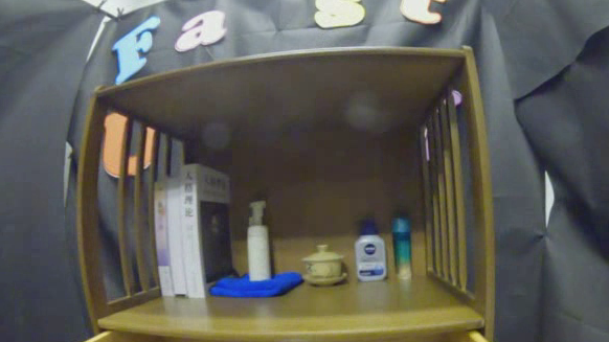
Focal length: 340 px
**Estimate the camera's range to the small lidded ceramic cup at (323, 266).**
62.7 cm.

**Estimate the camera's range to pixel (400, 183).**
71.6 cm.

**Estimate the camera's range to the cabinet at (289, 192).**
74.5 cm.

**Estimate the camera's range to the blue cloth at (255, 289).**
56.8 cm.

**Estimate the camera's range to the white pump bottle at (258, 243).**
68.6 cm.

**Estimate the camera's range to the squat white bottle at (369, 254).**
65.9 cm.

